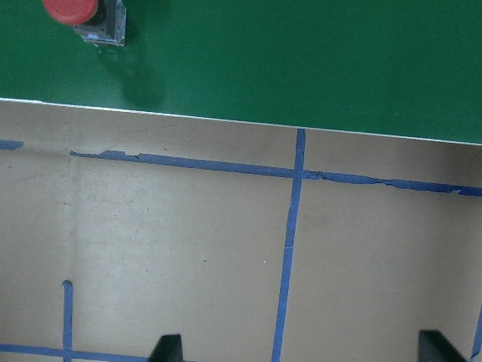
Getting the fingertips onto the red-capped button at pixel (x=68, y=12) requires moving 15.3 centimeters left, 17.6 centimeters up and 13.0 centimeters forward.
